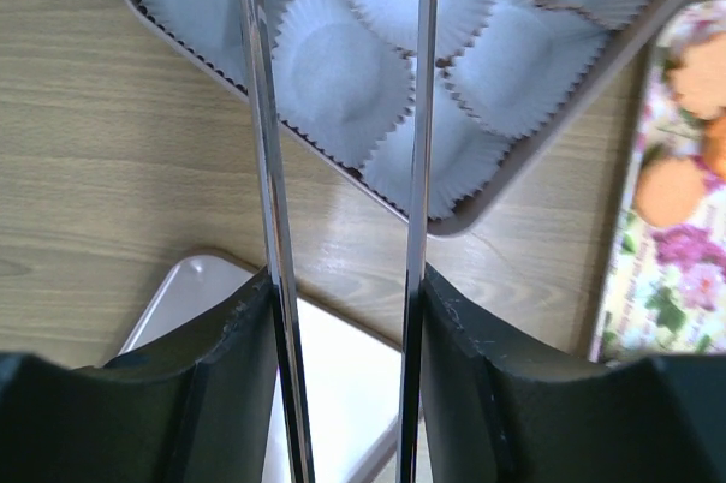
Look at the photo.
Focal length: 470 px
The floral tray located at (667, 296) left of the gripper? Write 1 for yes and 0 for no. 0
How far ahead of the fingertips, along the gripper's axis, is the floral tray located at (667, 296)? 6.8 centimetres.
